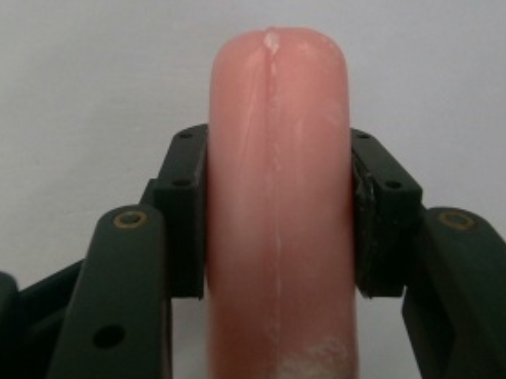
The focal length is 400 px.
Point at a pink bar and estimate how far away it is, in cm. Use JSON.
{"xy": [281, 299], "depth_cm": 6.6}
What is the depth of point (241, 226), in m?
0.071
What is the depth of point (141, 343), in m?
0.048
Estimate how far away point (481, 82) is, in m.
0.147
